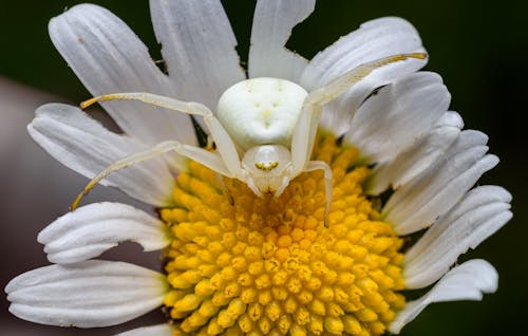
What does the crab spider at [255, 129] measure lengthwise (cm)? -> ~2.2 cm
Guess how far the white petal at [86, 294] is from the lens. Measure in cm. -> ~7.4 cm
How far are the crab spider at [255, 129] and the white petal at [86, 294] from each other (cm)? -> ~1.4 cm
